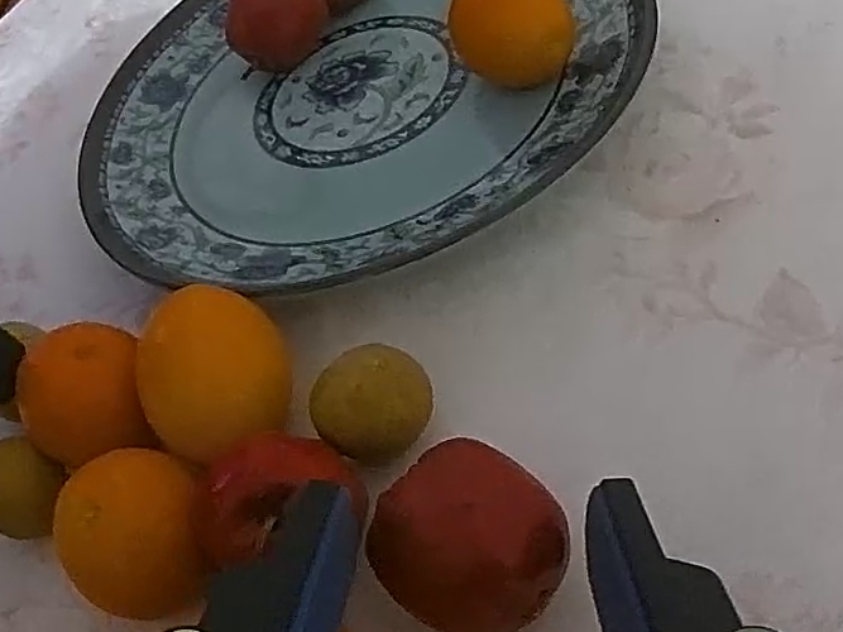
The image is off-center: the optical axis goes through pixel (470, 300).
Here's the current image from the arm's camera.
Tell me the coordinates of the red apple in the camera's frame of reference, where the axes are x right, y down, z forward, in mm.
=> 0, 38, 113
